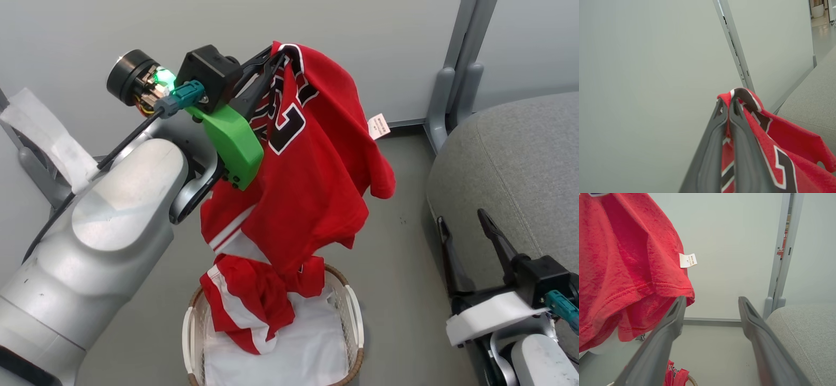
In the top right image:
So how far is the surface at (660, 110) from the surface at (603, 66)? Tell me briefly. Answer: Looks like 24.2 cm.
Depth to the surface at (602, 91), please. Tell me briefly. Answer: That's 45.7 cm.
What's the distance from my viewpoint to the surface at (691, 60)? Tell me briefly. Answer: I'd say 59.7 cm.
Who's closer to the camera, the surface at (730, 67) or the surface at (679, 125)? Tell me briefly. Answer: the surface at (679, 125)
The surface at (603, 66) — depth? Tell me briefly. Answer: It's 44.5 cm away.
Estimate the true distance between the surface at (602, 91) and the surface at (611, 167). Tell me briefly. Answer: Just about 27.6 cm.
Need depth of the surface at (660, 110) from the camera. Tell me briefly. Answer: Roughly 56.7 cm.
